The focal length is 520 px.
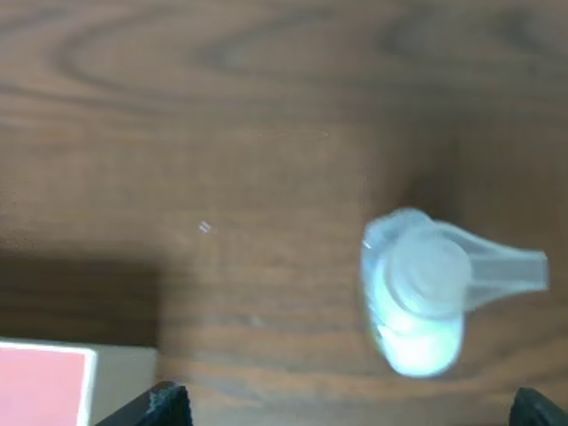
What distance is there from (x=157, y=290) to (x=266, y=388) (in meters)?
0.097

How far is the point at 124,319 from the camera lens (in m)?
0.351

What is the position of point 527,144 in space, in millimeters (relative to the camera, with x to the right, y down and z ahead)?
(173, -49, 354)

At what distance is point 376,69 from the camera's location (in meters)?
0.379

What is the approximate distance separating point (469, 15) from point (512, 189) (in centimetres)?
13.8

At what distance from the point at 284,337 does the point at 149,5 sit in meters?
0.266

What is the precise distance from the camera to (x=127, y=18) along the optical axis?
408 mm

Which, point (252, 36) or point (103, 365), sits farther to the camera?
point (252, 36)

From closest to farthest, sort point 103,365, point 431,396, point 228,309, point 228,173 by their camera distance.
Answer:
point 103,365 → point 431,396 → point 228,309 → point 228,173

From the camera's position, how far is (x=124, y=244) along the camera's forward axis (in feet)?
1.195

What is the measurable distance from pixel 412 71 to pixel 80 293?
27.7cm

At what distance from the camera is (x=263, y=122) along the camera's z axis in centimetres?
37.7

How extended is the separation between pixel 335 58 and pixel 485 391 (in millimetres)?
254

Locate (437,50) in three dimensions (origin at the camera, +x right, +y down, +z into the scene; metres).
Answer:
(0.114, -0.120, 0.378)

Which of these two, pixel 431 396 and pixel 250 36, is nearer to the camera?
pixel 431 396

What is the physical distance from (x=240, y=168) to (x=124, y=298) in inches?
4.59

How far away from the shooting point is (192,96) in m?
0.387

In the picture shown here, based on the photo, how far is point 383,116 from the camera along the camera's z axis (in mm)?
369

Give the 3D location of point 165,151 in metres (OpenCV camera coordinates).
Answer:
(-0.082, -0.043, 0.378)

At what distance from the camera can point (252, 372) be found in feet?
1.096

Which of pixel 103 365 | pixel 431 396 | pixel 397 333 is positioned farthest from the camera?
pixel 431 396

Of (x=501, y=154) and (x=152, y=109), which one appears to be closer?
(x=501, y=154)

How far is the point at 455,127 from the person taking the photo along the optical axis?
362 mm
